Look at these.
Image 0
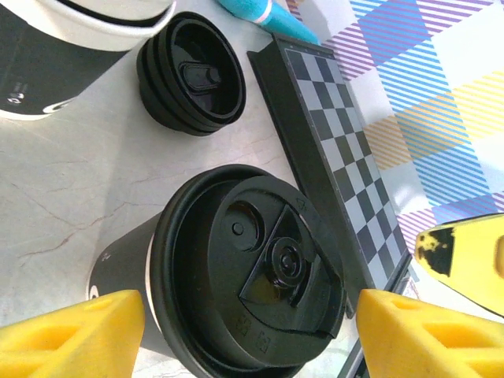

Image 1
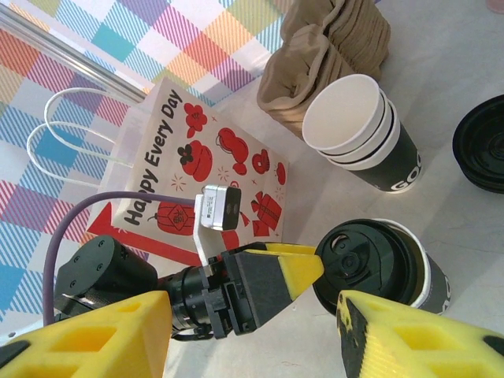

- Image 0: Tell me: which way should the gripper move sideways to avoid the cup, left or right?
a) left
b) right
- b) right
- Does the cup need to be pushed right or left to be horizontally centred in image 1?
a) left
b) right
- a) left
